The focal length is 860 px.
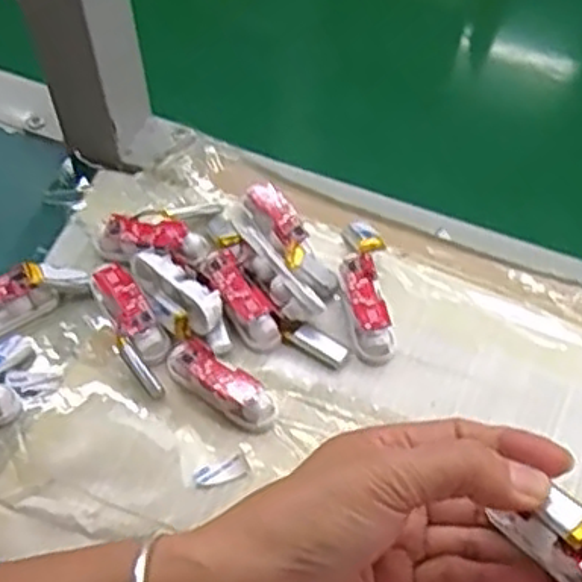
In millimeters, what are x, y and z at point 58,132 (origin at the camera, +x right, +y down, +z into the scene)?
(-143, -97, 534)

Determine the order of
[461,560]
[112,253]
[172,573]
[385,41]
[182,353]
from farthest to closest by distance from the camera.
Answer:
1. [385,41]
2. [112,253]
3. [182,353]
4. [461,560]
5. [172,573]

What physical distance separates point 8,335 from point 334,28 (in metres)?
0.565

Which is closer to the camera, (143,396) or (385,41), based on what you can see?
(143,396)

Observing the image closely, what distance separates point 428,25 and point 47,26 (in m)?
0.407

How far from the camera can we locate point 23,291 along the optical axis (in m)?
0.447

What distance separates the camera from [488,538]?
1.048 feet

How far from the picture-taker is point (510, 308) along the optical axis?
0.460 m

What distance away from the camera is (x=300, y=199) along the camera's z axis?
499mm

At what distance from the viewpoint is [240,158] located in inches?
20.18

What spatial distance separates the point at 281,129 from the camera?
0.948 metres

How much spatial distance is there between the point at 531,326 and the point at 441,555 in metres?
0.171

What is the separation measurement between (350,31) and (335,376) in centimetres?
55.0

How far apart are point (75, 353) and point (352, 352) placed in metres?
0.143

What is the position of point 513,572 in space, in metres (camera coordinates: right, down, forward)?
(0.080, 0.102, 0.306)

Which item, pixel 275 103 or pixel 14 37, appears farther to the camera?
pixel 275 103

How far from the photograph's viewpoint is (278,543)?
0.899 feet

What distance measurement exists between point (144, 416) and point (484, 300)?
18.9 cm

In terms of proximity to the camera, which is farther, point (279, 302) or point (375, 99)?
point (375, 99)

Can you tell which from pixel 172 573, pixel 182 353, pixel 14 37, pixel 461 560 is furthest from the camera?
pixel 14 37

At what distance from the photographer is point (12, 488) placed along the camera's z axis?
0.400 meters

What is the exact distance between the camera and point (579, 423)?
0.422 meters

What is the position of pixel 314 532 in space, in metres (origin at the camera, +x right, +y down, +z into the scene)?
(0.008, 0.078, 0.275)
